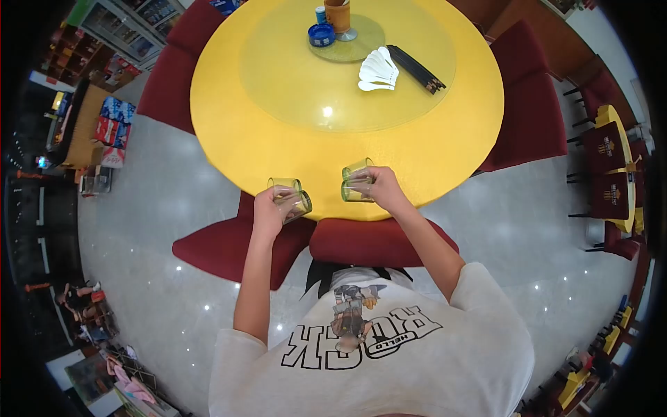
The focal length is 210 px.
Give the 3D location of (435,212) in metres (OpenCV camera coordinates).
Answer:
(0.758, 0.060, 1.497)

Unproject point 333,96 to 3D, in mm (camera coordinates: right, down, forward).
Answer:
(-7, -395, 712)

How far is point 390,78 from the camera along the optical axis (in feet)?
2.197

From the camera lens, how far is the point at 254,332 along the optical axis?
35.8 cm

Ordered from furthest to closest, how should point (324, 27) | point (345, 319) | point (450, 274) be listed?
1. point (324, 27)
2. point (450, 274)
3. point (345, 319)

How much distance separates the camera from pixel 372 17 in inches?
27.32

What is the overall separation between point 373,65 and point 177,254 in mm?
960

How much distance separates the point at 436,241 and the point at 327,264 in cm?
30.8

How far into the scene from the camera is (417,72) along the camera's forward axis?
0.662m

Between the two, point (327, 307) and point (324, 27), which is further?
point (324, 27)

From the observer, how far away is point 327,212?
0.689m

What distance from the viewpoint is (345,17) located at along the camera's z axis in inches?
24.45

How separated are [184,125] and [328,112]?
0.735 metres

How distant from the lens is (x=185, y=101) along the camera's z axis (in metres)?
0.771

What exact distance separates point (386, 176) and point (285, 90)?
22.41 inches

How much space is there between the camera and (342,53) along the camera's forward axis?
0.703m

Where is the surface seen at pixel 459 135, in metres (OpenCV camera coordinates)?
(0.464, -0.259, 0.668)

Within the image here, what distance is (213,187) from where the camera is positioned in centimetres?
164.2

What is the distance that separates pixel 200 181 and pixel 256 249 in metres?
1.672

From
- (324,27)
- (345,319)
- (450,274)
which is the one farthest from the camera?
(324,27)

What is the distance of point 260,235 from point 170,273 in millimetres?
2130

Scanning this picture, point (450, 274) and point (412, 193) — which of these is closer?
point (450, 274)

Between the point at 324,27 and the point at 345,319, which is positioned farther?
the point at 324,27
